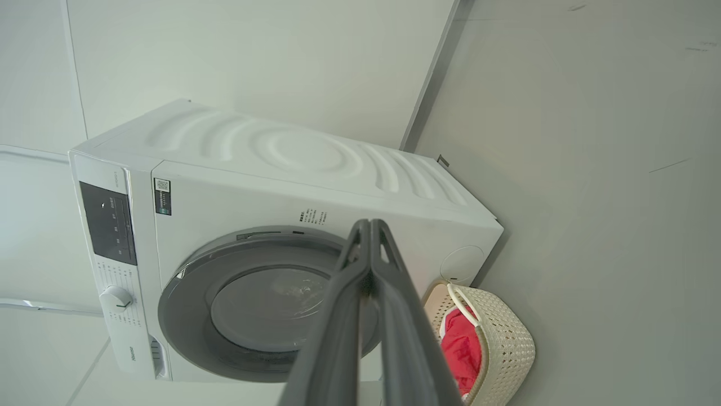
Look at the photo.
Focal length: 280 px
the point at (197, 208) depth estimate (m)	0.450
the point at (427, 69) depth estimate (m)	0.966
the point at (352, 95) depth estimate (m)	0.980
the point at (400, 99) depth estimate (m)	1.007
the point at (606, 255) depth estimate (m)	0.414
the point at (583, 234) depth estimate (m)	0.458
distance between the point at (427, 69) and the point at (390, 85) (m)	0.143
distance from the point at (352, 95) to the point at (400, 99) (m)	0.176
